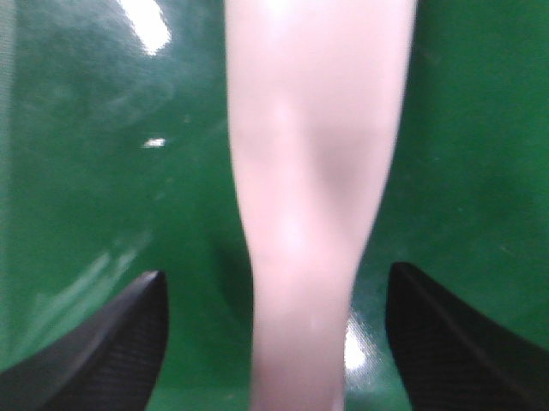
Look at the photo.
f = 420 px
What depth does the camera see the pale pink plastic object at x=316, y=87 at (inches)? 3.6 in
